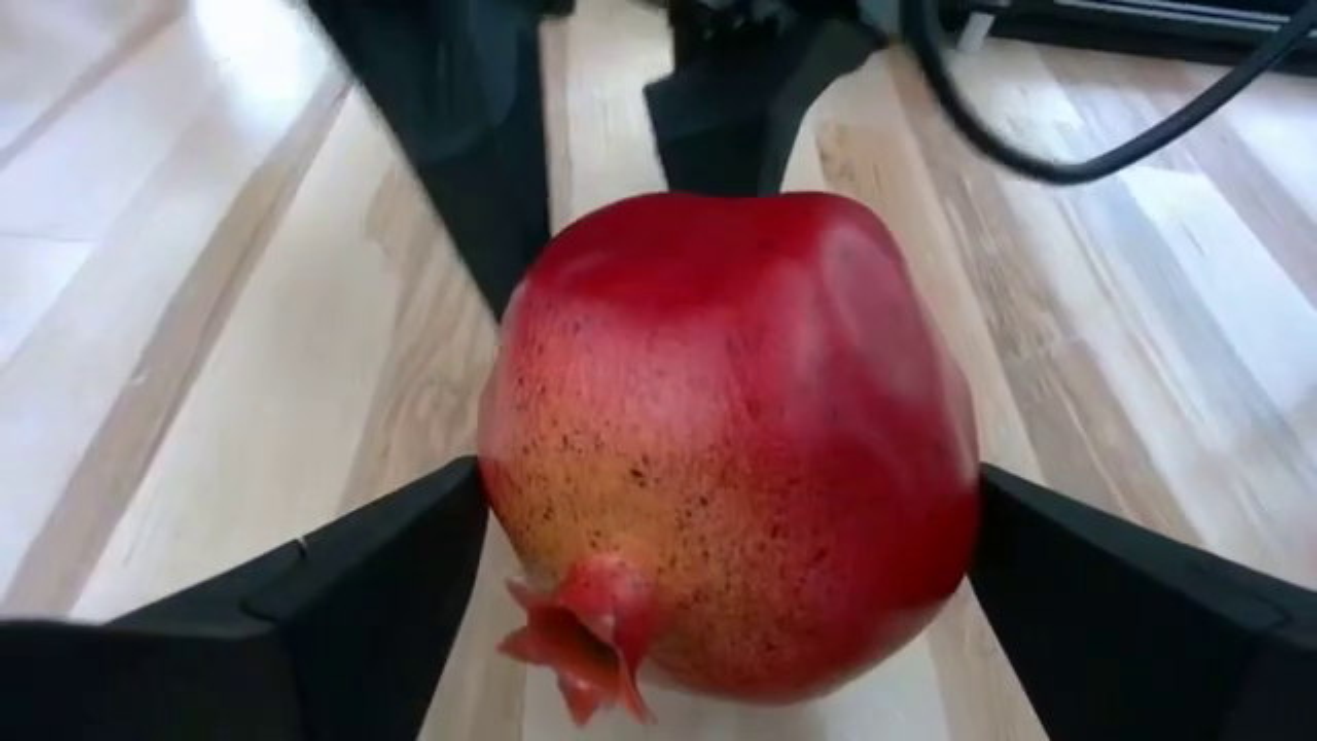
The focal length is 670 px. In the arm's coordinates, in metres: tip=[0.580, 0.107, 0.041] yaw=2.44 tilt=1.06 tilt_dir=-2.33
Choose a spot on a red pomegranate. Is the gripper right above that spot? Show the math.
Red pomegranate: pixel (731, 441)
Where the gripper would land: (724, 487)
Gap right in the image ≈ -0.006 m
Gap up in the image ≈ -0.012 m, ignoring height (the point only appears above the landing spot because of the viewpoint)
Image right, in the arm's axes = (cos(yaw), sin(yaw)) = (cos(2.44), sin(2.44)) = (-0.764, 0.645)
Image up, in the arm's axes = (-sin(yaw), cos(yaw)) = (-0.645, -0.764)
Move = gap right · image right + gap up · image up = -0.006 · (-0.764, 0.645) + (-0.012) · (-0.645, -0.764) = (0.012, 0.005) m
Goal = tip + move = (0.580, 0.107) + (0.012, 0.005) = (0.592, 0.112) m
Distance to move = √(0.012² + 0.005²) = 0.013 m
Lined up (within 0.02 m)? 0.013 < 0.02, so yes
